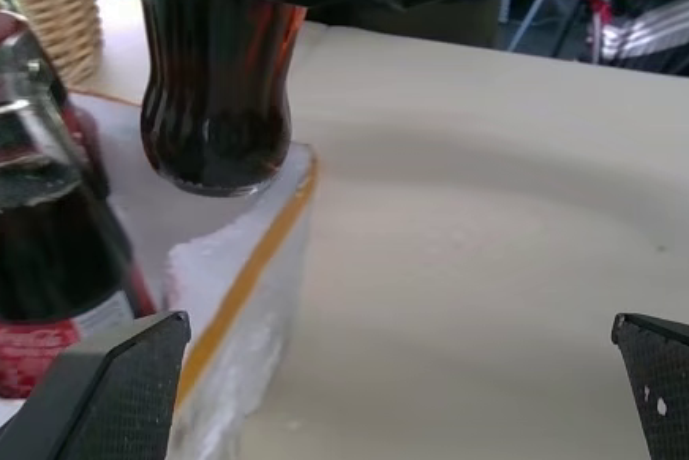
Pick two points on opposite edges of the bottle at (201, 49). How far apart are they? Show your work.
True size ≈ 4.8 cm
Edges: (150, 49), (293, 49)
Size in the image = 293 − 150 = 143 px
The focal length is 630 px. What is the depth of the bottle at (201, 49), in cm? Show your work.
Distance = focal length × true size / size in the image = 630 × 4.8 / 143 = 21.1 cm
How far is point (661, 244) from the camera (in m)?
0.401
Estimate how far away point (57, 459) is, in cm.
6.2
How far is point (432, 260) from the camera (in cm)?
37.6
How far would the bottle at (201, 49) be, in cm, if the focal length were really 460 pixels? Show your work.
Distance = focal length × true size / size in the image = 460 × 4.8 / 143 = 15.4 cm
